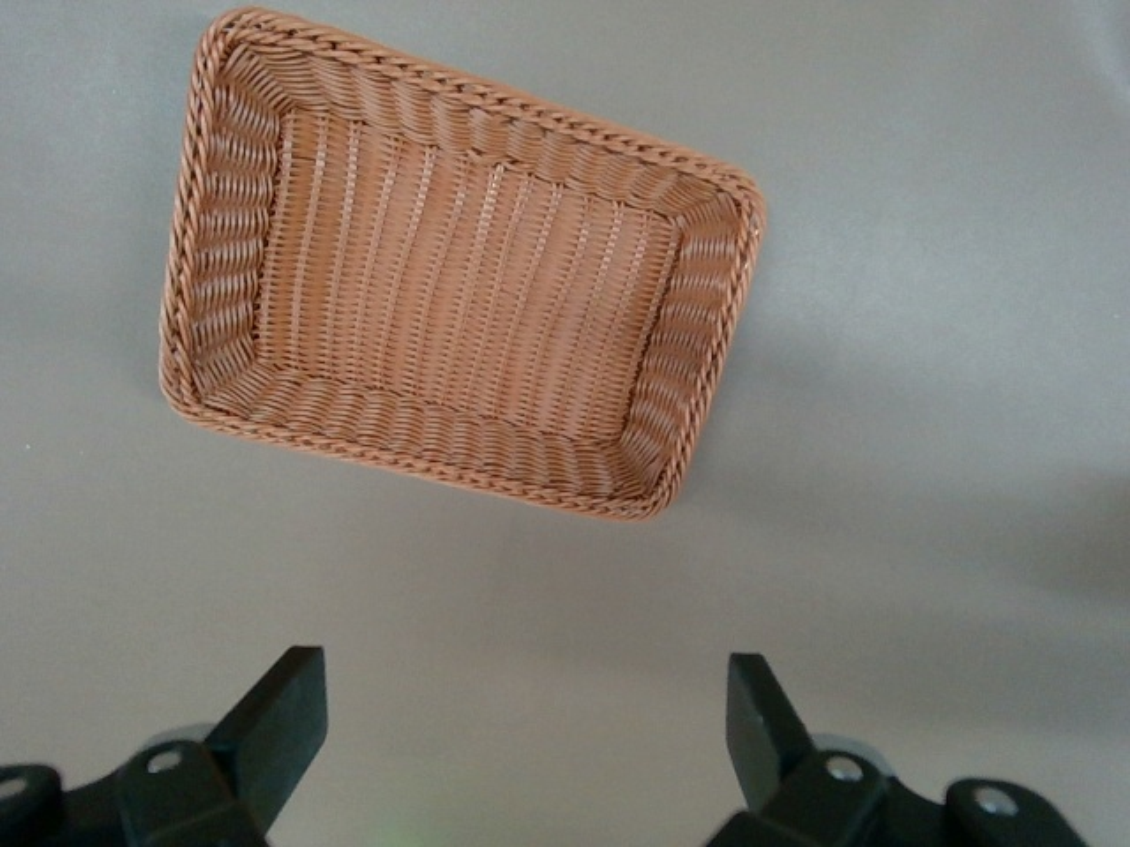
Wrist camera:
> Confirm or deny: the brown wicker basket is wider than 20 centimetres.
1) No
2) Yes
2
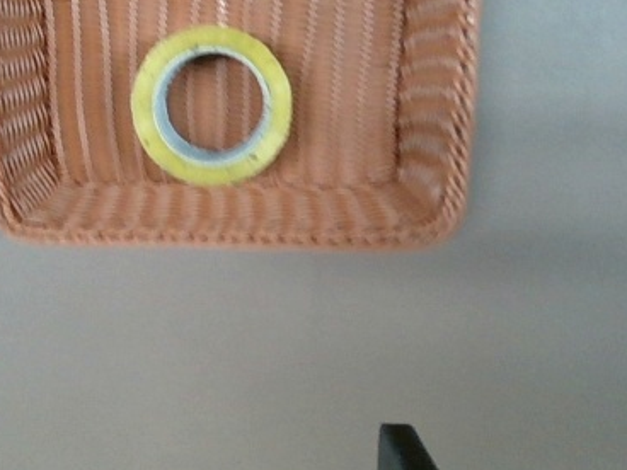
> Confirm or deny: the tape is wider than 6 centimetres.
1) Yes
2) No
1
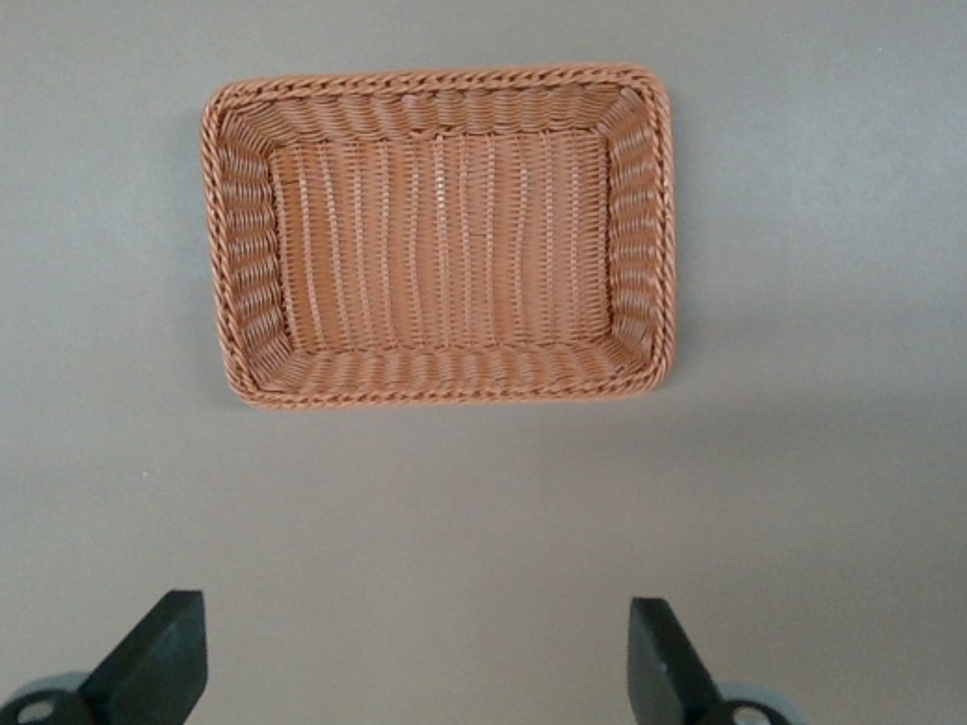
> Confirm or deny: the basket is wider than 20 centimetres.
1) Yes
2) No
1
